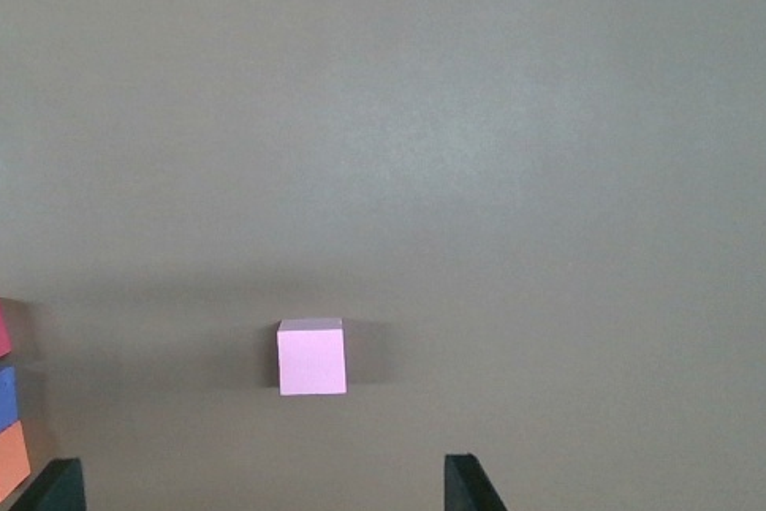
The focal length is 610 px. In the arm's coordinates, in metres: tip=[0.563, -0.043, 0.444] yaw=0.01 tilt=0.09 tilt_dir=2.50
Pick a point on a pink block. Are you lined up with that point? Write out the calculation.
Pink block: at (310, 344)
Spot straight below the gripper: (323, 275)
Gap right in the picture ~ -0.011 m
Gap up in the picture ~ -0.056 m
Picture right, in the arm's axes = (cos(yaw), sin(yaw)) = (cos(0.01), sin(0.01)) = (1.000, 0.010)
Picture up, in the arm's axes = (-sin(yaw), cos(yaw)) = (-0.010, 1.000)
Move = gap right * picture right + gap up * picture up = -0.011 * (1.000, 0.010) + (-0.056) * (-0.010, 1.000) = (-0.010, -0.056) m
Goal = tip + move = (0.563, -0.043) + (-0.010, -0.056) = (0.553, -0.099) m
Length of the move = sqrt((-0.010)**2 + (-0.056)**2) = 0.057 m
Lined up (within 0.02 m)? 0.057 >= 0.02, so no
